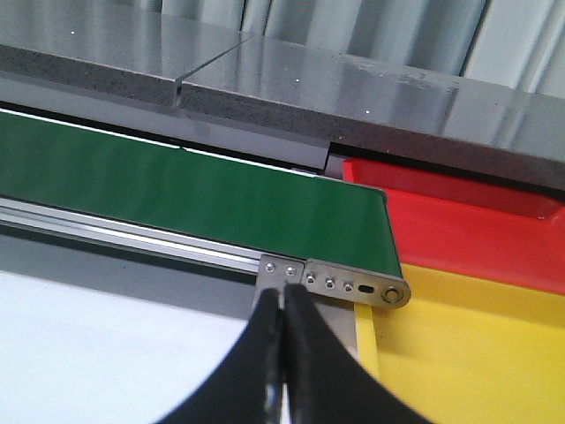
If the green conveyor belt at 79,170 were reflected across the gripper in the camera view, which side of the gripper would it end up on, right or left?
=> right
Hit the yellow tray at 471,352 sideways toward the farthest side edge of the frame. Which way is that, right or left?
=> left
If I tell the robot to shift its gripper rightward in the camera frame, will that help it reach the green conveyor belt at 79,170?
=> no
